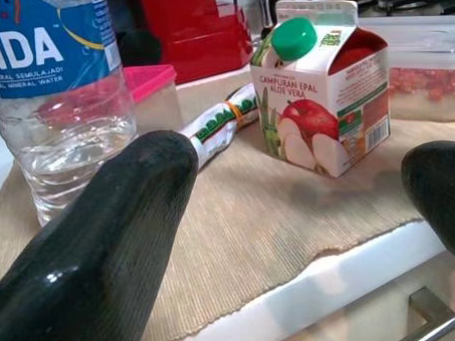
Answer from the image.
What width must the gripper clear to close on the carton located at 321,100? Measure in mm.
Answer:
89 mm.
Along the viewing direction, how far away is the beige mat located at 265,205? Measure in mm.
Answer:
247 mm.
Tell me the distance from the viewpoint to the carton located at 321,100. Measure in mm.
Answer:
245 mm.
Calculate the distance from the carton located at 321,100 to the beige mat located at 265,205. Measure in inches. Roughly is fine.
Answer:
3 in.
